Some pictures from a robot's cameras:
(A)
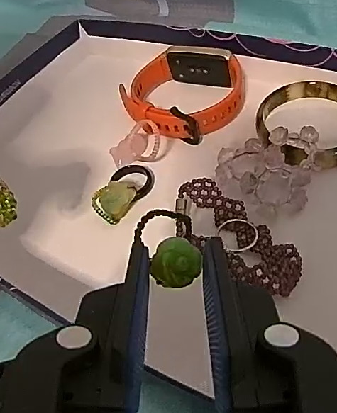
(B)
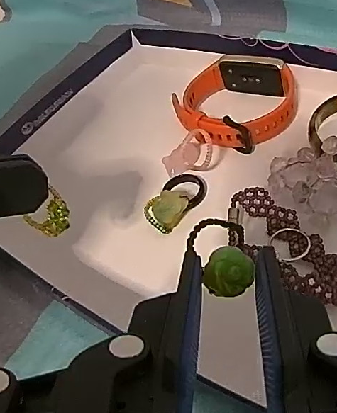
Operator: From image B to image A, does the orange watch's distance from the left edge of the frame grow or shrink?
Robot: shrink
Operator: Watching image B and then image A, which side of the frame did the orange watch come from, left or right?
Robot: right
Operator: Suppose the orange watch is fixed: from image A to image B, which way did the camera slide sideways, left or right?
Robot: left
